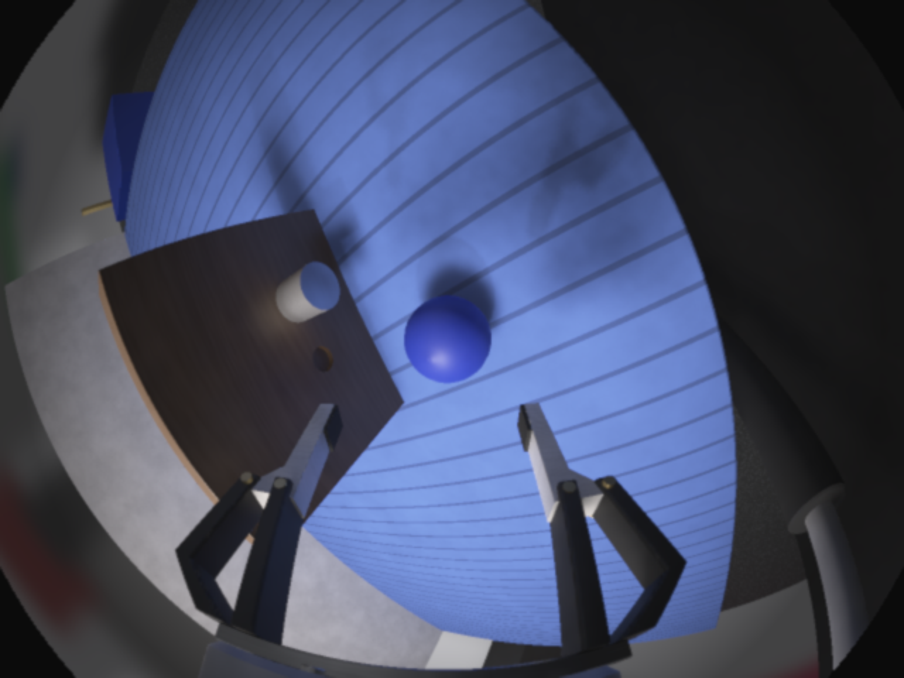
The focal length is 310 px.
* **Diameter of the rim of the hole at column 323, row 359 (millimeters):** 19
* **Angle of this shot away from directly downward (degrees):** 33
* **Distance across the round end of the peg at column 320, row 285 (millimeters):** 33
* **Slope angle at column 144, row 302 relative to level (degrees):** 90
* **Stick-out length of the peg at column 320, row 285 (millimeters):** 31
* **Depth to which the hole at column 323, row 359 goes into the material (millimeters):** 5
